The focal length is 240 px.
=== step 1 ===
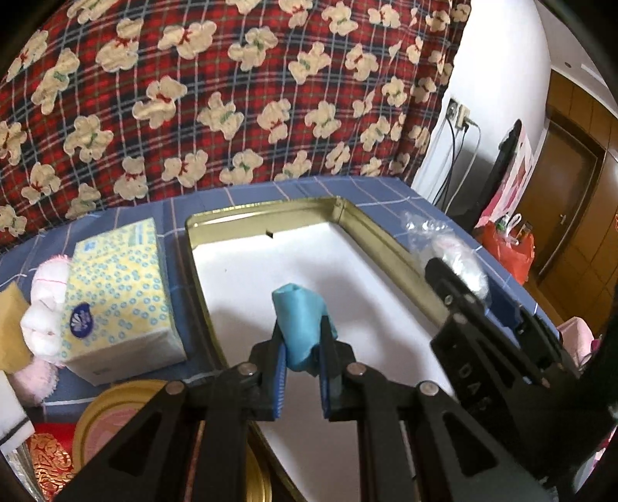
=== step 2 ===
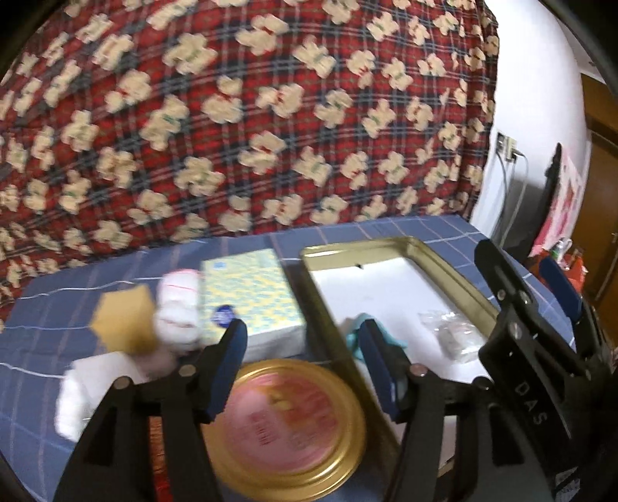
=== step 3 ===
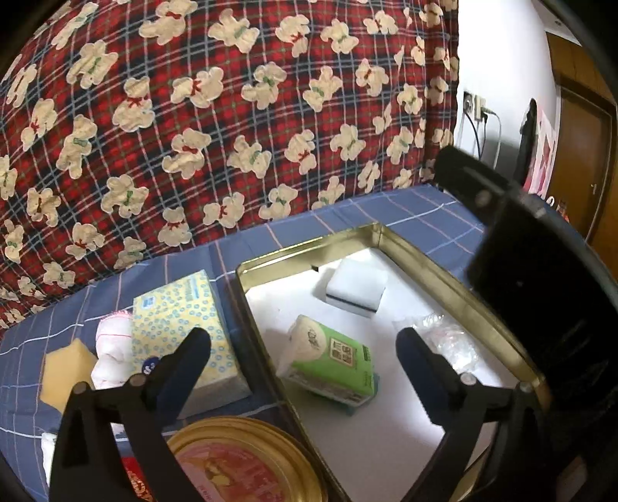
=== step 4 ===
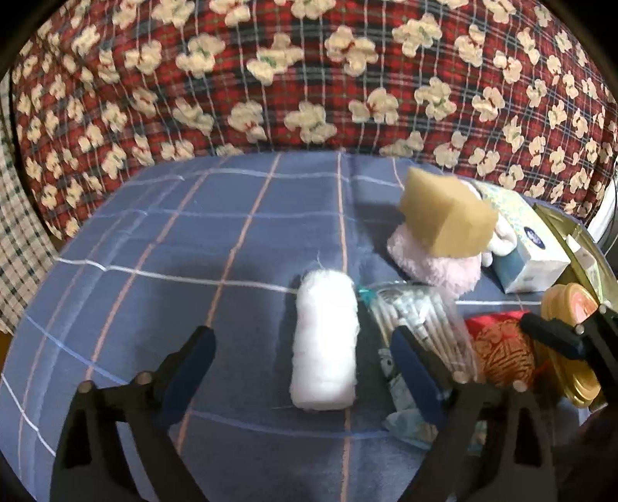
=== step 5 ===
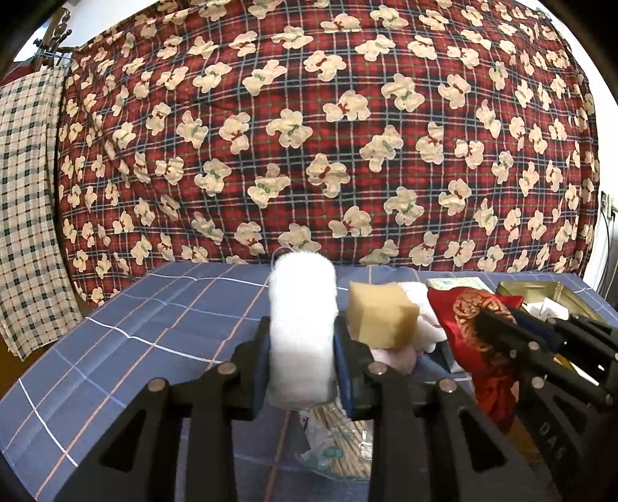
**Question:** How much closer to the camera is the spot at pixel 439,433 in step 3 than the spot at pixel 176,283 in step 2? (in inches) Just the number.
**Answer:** 4.0

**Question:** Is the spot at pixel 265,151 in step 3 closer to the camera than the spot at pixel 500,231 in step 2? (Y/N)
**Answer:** Y

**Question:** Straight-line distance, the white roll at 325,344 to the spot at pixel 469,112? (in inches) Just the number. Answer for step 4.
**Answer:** 16.2

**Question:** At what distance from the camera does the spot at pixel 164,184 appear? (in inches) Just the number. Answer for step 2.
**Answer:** 12.5

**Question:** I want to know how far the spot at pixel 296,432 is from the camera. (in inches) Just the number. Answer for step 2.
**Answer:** 4.8

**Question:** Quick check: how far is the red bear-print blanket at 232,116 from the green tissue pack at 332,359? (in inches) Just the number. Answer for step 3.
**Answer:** 12.7

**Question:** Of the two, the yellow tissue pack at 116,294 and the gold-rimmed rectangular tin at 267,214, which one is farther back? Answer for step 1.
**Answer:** gold-rimmed rectangular tin

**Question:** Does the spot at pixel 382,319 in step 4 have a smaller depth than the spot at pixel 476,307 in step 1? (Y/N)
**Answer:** N

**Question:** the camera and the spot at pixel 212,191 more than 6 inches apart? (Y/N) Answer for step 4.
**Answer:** Y

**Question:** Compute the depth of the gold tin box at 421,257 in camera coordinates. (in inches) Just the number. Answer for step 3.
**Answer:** 9.8

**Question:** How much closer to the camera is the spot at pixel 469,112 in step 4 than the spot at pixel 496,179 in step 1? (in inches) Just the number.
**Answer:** 12.9

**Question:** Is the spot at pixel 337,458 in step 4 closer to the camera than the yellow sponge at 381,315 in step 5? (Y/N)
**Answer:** Y

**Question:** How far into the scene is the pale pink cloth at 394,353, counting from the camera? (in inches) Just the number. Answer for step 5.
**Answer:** 7.6

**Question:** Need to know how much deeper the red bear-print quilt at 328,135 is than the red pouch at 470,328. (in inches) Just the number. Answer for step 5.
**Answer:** 8.8

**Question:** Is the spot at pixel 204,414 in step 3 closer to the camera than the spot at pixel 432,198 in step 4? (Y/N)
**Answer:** N

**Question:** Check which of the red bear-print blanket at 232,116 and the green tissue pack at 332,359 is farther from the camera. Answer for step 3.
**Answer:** red bear-print blanket

